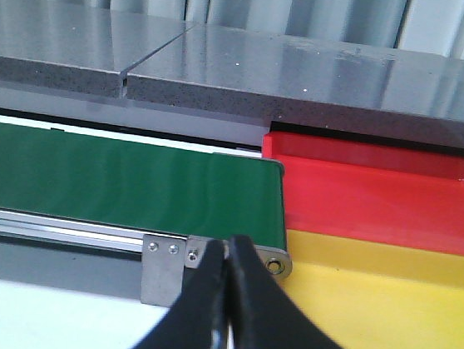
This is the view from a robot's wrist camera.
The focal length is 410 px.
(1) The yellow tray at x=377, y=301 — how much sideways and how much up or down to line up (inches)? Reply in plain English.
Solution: The sideways and vertical offset from the gripper's axis to the yellow tray at x=377, y=301 is 5.1 inches right and 6.9 inches down.
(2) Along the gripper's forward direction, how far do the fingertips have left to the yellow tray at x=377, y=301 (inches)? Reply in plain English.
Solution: Only counting the approach direction, the yellow tray at x=377, y=301 is forward of the fingertip plane by 7.9 inches.
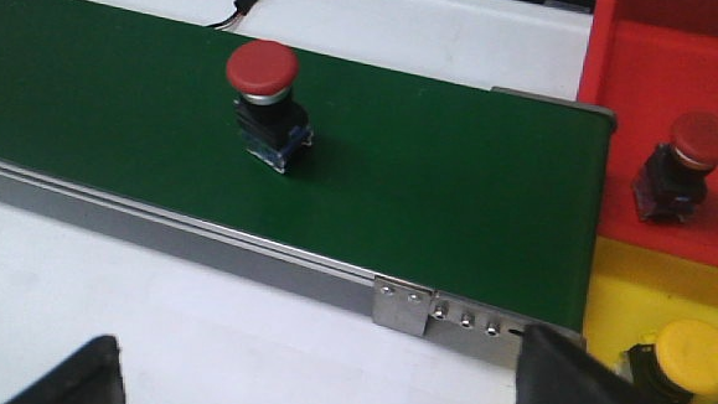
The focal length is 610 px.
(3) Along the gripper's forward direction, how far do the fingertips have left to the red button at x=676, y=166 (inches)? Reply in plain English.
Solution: Only counting the approach direction, the red button at x=676, y=166 is forward of the fingertip plane by 10.2 inches.
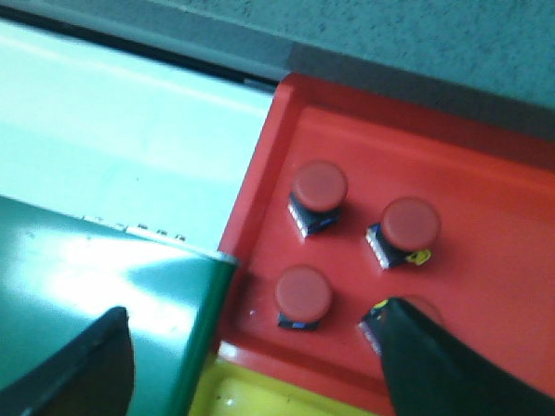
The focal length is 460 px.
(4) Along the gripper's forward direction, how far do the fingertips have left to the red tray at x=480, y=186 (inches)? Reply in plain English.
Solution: Only counting the approach direction, the red tray at x=480, y=186 is forward of the fingertip plane by 10.7 inches.
